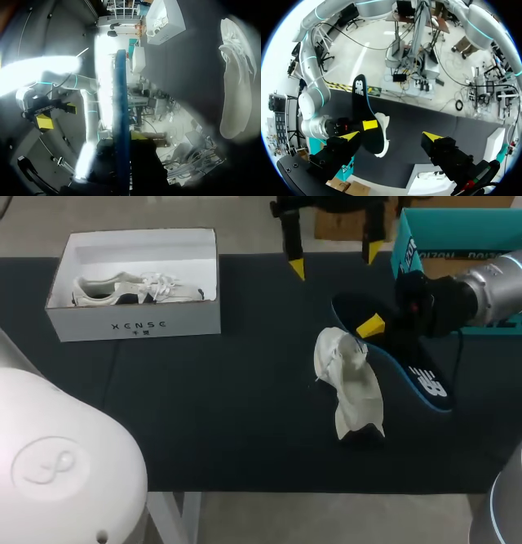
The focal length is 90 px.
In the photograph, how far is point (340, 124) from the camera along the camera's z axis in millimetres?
207

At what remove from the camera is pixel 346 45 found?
1600mm

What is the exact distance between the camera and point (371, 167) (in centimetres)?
48.8

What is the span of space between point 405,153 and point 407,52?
3.829ft

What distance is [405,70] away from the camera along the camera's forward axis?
4.004 ft

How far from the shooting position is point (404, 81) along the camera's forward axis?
3.981 feet

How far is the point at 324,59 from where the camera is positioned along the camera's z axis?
4.689 ft

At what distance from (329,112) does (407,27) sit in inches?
89.32

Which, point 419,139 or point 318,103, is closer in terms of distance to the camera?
point 318,103

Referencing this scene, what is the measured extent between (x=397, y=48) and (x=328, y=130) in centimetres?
105.5

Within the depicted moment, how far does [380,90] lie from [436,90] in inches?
36.31

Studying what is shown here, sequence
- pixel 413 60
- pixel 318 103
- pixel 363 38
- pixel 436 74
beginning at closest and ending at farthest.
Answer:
1. pixel 318 103
2. pixel 436 74
3. pixel 413 60
4. pixel 363 38

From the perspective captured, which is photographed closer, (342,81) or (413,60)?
(413,60)

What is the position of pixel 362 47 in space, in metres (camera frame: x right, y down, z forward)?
(-0.626, -1.134, 1.529)

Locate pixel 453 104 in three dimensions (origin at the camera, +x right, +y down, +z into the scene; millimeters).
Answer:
(1054, 69, 1207)

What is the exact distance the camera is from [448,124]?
0.489 m

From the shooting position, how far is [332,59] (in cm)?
157.6

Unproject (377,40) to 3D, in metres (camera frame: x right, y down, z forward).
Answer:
(-0.322, -1.306, 1.526)

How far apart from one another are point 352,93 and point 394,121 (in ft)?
1.096

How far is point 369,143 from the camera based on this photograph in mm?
232

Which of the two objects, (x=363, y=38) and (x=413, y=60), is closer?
(x=413, y=60)

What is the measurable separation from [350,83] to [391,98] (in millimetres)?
803

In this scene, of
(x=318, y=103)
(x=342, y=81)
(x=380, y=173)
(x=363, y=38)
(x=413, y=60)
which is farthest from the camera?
(x=363, y=38)
